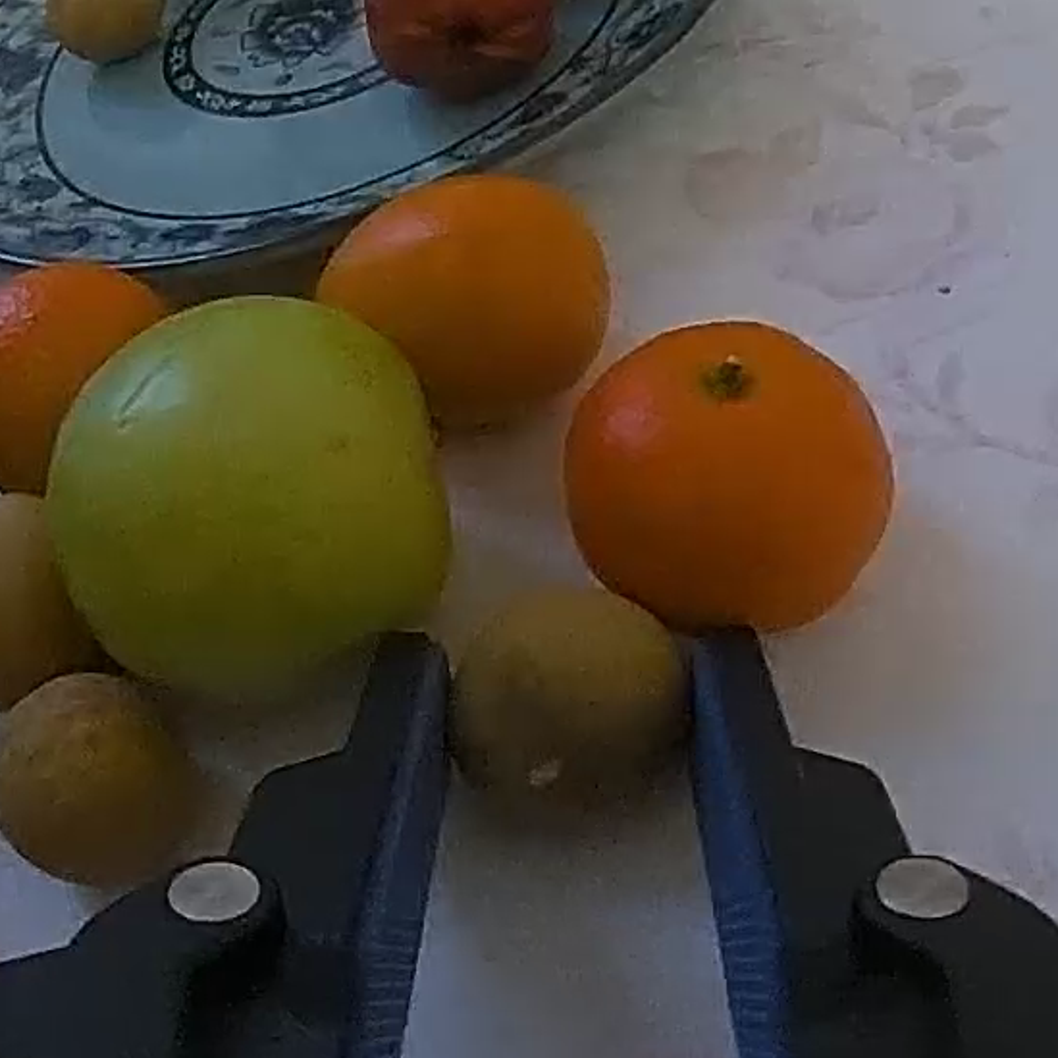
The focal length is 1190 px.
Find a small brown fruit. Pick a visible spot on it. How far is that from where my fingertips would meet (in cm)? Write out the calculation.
Where the fingertips would meet: at (590, 698), depth ≈ 12.9 cm
Small brown fruit: at (569, 692), depth ≈ 11.1 cm
Ahead = object depth − fingertip depth = 11.1 − 12.9 = -1.8 cm
Right of the fingertips ≈ -0.2 cm
Down from the fingertips ≈ -0.6 cm
Straight-line distance = √(ahead² + right² + down²) = √((-1.8)² + (-0.2)² + (-0.6)²) = 1.9 cm
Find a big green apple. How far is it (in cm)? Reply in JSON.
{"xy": [247, 496], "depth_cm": 11.1}
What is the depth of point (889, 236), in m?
0.169
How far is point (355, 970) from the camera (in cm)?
7.2
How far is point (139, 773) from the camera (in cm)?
11.9
